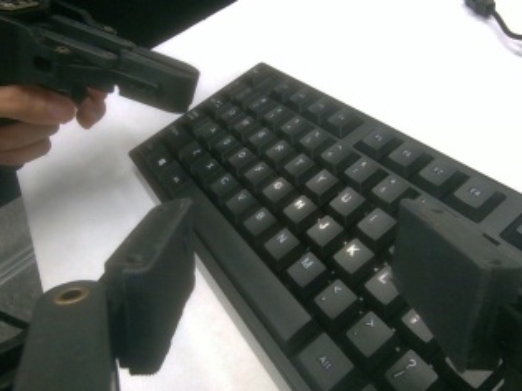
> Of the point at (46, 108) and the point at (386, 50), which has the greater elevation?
the point at (46, 108)
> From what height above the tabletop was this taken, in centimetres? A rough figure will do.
16 centimetres
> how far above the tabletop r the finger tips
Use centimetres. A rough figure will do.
7 centimetres
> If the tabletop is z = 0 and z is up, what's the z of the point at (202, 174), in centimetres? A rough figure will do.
2 centimetres
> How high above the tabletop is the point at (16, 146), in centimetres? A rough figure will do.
5 centimetres
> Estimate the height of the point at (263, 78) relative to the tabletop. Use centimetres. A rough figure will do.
2 centimetres
